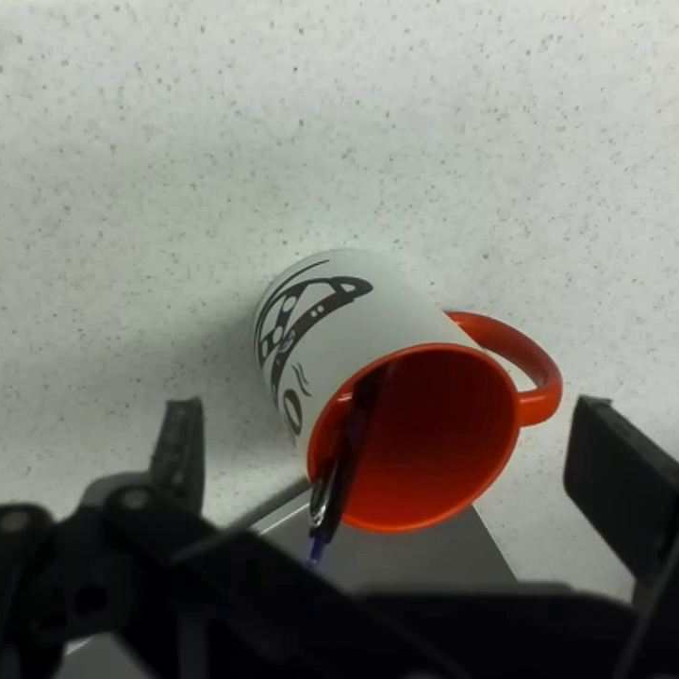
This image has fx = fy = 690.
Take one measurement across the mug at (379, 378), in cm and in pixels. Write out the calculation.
True size ~ 12.4 cm
Edges: (272, 284), (494, 479)
Apparent size = sqrt((494 - 272)**2 + (479 - 284)**2) = 295 px
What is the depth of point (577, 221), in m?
0.34
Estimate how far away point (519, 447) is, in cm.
39.7
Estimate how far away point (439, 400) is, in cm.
29.5
